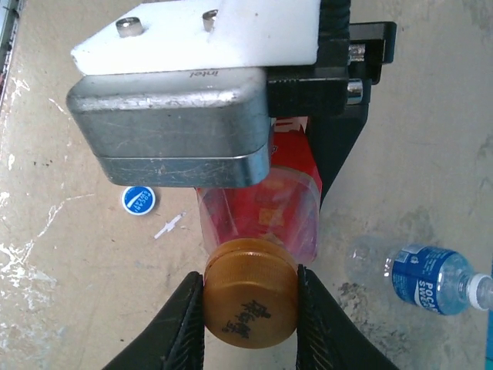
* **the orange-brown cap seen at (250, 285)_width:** 2.3 centimeters.
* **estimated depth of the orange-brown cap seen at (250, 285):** 7.9 centimeters.
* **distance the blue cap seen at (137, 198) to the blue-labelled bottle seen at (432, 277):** 28.2 centimeters.
